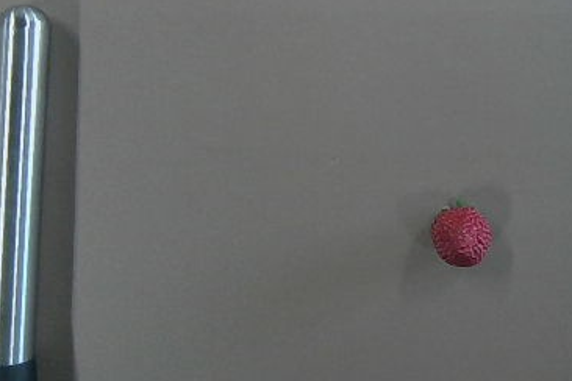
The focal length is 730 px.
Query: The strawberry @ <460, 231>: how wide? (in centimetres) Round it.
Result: 3
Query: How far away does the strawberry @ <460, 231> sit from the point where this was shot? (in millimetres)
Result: 362
